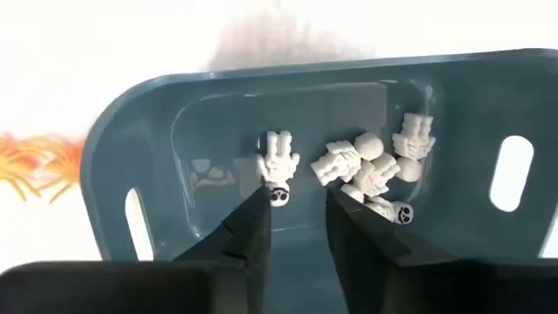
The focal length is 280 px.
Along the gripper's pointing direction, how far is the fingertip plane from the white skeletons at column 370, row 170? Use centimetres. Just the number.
3.0
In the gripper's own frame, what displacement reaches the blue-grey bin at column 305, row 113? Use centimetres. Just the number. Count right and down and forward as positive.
0.3, -2.7, 3.5
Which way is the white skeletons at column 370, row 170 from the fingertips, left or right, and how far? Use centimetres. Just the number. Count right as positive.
3.5
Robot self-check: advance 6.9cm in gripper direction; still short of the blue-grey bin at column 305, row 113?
No
